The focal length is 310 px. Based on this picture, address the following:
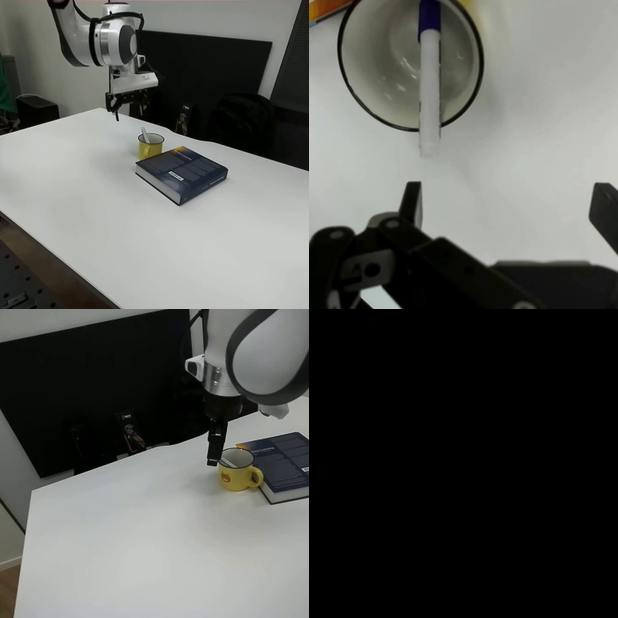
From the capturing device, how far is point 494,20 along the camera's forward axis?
261 millimetres

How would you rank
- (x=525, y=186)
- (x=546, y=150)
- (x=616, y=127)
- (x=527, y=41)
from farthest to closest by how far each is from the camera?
(x=525, y=186), (x=546, y=150), (x=616, y=127), (x=527, y=41)

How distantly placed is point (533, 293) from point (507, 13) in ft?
0.76

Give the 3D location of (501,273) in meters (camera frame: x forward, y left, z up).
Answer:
(0.089, -0.011, -0.034)

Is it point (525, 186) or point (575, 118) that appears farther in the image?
point (525, 186)

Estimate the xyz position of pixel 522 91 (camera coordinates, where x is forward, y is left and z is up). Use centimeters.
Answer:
(28.8, -5.3, 5.7)

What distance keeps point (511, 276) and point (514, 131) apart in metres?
0.23

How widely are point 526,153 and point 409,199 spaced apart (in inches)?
8.02

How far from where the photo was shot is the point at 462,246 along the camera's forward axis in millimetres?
397

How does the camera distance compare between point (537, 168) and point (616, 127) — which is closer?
point (616, 127)

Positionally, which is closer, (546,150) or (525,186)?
(546,150)

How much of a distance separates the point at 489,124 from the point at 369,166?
14.7cm

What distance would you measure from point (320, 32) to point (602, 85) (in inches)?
10.11

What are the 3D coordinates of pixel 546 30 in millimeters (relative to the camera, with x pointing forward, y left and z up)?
(260, -67, 101)

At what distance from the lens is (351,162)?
355 mm

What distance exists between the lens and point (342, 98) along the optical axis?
1.038ft

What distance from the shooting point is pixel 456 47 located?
26.4cm

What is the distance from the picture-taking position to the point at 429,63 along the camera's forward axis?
209 mm

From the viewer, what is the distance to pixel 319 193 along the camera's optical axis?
1.267 ft

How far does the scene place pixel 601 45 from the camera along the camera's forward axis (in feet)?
0.85

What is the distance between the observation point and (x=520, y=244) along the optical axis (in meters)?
0.38

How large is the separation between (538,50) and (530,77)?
0.02 metres

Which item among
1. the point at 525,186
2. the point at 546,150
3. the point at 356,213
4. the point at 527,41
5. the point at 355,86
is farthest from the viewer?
the point at 356,213
